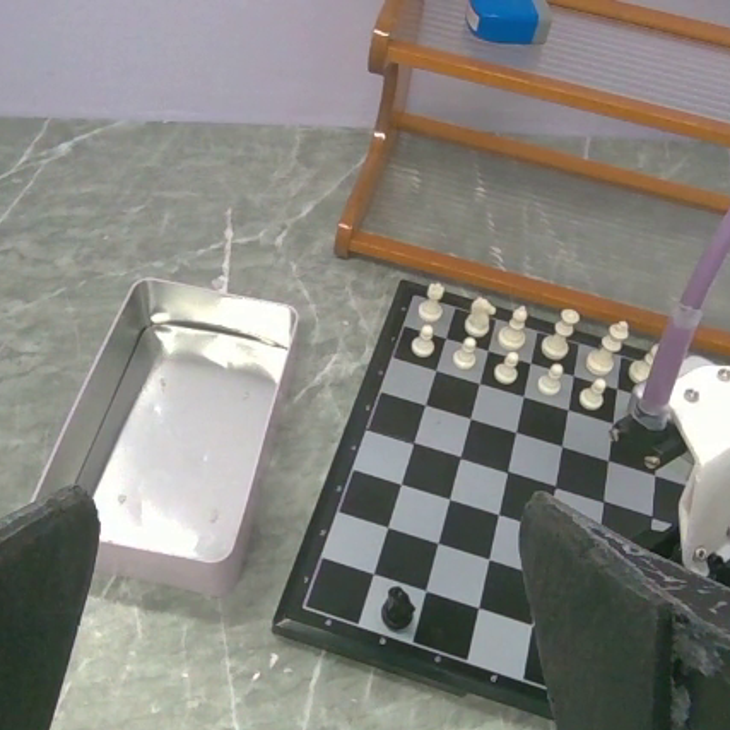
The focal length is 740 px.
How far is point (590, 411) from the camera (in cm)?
51.1
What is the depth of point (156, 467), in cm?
47.7
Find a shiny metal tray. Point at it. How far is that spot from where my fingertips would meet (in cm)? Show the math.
Where the fingertips would meet: pixel (306, 501), depth ≈ 14.9 cm
Shiny metal tray: pixel (159, 448), depth ≈ 48.6 cm
Forward = object depth − fingertip depth = 48.6 − 14.9 = 33.7 cm
Right of the fingertips ≈ -11.0 cm
Down from the fingertips ≈ 0.5 cm
Total distance = √(forward² + right² + down²) = √(33.7² + (-11.0)² + 0.5²) = 35.5 cm
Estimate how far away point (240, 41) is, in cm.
63.1
